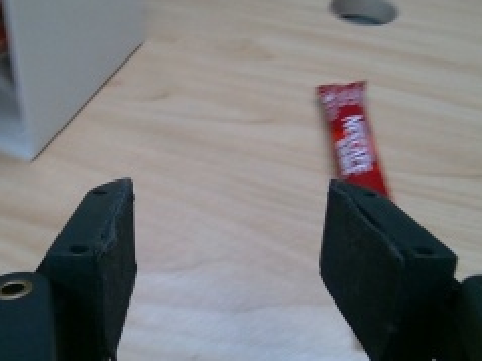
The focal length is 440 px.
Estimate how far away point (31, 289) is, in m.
0.069
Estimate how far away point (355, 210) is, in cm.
8.7
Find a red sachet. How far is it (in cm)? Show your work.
Location: (353, 140)
Endpoints: (331, 146), (374, 136)
Size in pixels = √((374 − 331)² + (146 − 136)²) = 44 px
Real size ≈ 2.1 cm
Distance from the camera = focal length × real size ÷ size in pixels = 440 × 2.1 ÷ 44 = 21.0 cm
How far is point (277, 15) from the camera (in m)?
0.323
